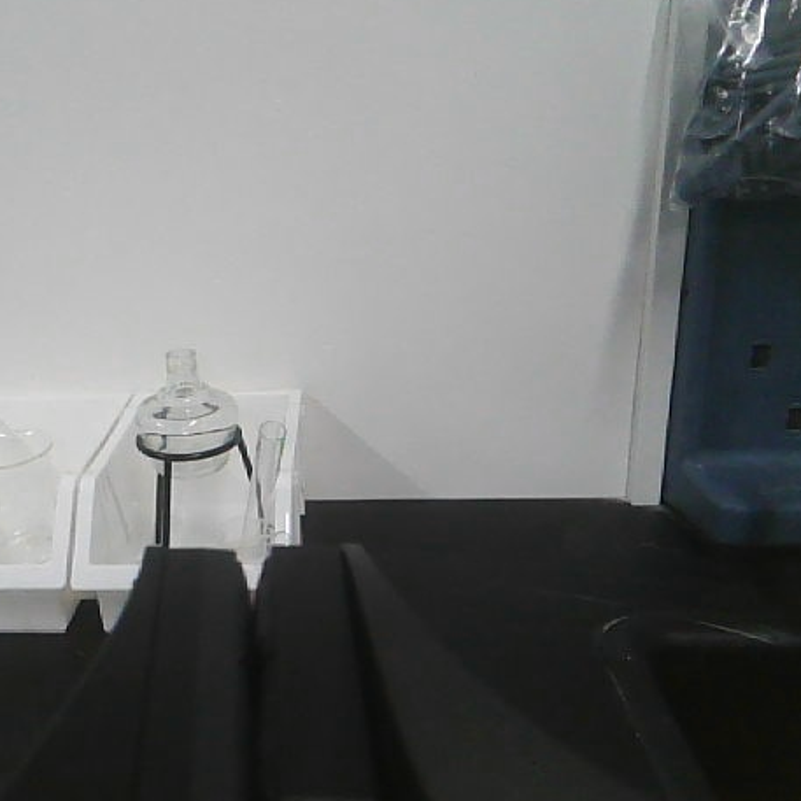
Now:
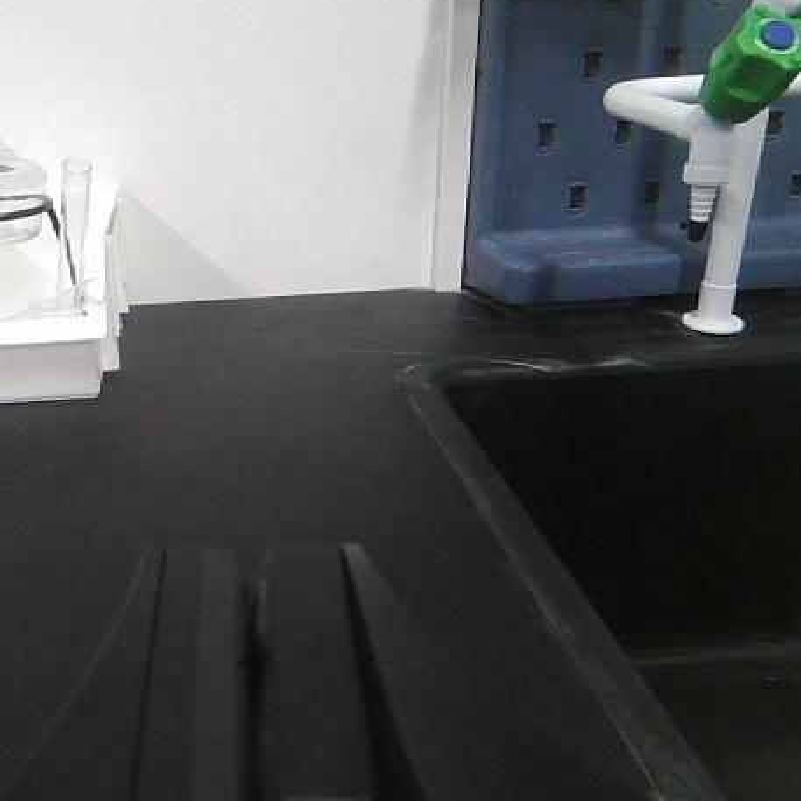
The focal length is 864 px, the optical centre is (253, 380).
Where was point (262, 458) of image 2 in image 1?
hidden
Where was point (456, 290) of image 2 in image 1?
[654, 505]
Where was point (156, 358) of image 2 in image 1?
hidden
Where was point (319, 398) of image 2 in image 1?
[509, 663]
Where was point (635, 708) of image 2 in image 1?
out of view
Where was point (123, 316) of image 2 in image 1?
[300, 516]
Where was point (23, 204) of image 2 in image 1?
[215, 439]
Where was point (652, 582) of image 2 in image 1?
out of view
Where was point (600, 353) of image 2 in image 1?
out of view
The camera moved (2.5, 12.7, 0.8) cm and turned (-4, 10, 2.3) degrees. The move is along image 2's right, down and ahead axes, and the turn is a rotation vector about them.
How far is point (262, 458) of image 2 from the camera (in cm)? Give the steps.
Match in image 1: hidden, so can't triangulate
Depth by eye ≈ 51.6 cm
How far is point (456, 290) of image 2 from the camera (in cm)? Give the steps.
Match in image 1: (654, 505)
Lens distortion: small
With the camera's turn undone = (654, 505) rotated by (4, -10, -2.3) degrees = (484, 426)
Parallax in y = 426 - 290 = 136 px
Pixels from centre = 426 - 380 = 46 px
Depth = (focal length · move down - pixels from centre · move ahead) / parallax = (864 · 12.7 - 46 · 0.8) / 136 = (10972.8 - 36.8) / 136 = 10936 / 136 = 80.4 cm
